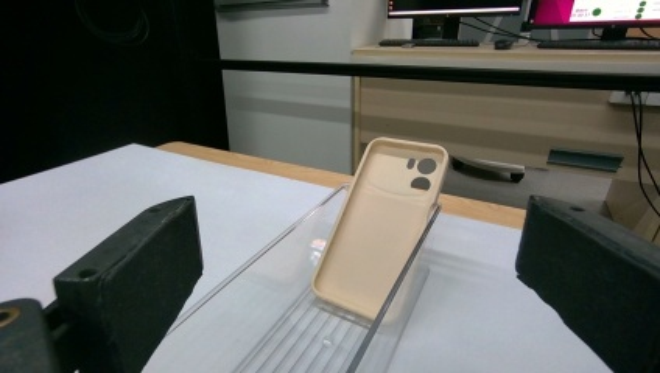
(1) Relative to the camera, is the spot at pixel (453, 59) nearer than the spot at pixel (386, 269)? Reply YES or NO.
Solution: NO.
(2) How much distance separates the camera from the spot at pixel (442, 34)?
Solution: 1.71 m.
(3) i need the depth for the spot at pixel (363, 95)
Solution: 1.53 m.
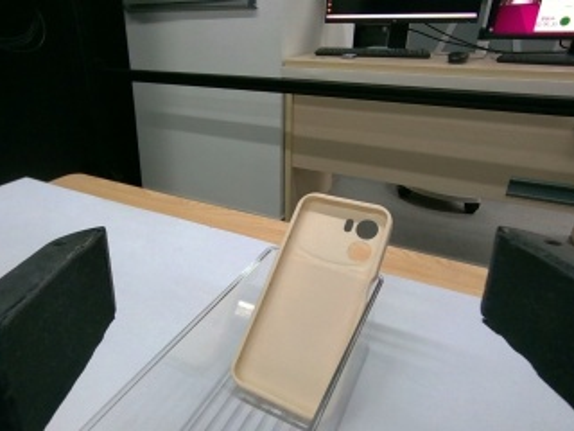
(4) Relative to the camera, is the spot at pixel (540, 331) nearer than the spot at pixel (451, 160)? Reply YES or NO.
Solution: YES.
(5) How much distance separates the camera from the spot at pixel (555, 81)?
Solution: 1.10 m.
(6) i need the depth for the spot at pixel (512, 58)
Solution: 1.33 m.
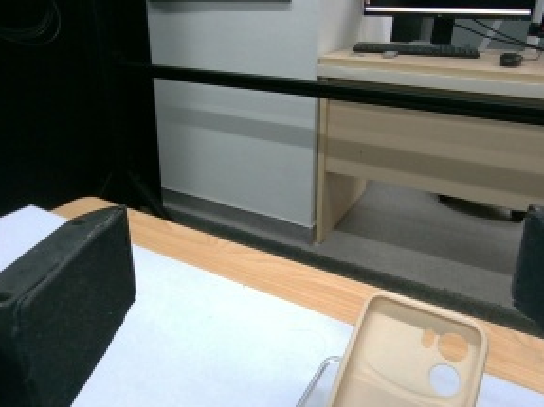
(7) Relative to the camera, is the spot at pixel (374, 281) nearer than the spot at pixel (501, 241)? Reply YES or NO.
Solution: YES.
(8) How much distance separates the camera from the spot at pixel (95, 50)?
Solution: 1.42 m.
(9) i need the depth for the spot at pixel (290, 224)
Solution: 1.71 m.
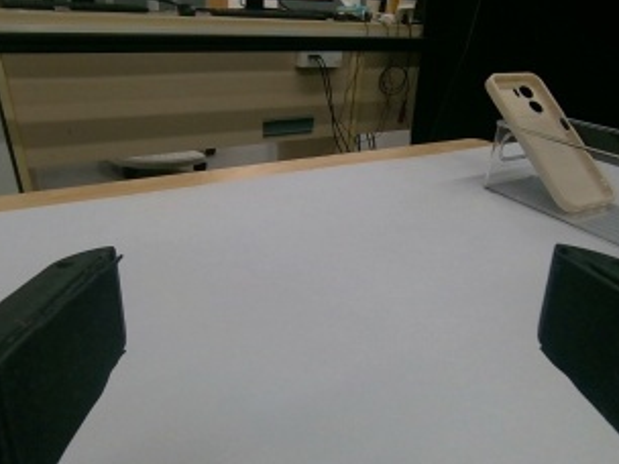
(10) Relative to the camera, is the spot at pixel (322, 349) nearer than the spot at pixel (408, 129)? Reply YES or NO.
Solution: YES.
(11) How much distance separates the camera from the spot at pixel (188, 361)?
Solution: 0.23 m.
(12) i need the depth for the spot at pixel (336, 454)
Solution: 0.19 m.
